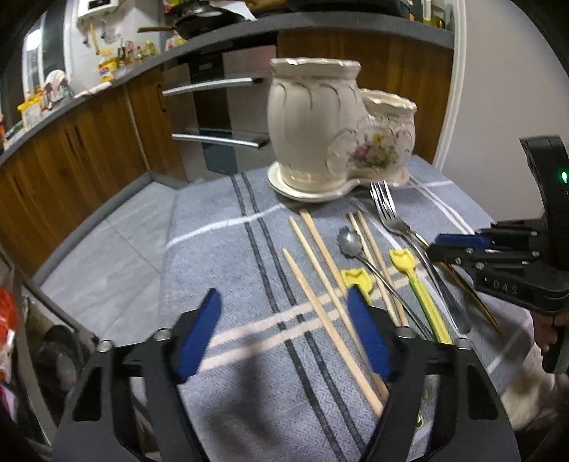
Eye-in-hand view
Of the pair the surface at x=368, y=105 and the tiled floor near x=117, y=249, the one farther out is the tiled floor near x=117, y=249.
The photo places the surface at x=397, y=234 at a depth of 209 mm.
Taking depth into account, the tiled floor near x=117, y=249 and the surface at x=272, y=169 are 1060 mm apart.
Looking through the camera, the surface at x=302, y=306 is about 158 mm away.
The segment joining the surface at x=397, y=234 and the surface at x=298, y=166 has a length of 124 mm.
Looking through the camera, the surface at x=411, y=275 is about 166 mm away.
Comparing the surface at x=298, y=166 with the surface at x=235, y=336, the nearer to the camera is the surface at x=235, y=336.
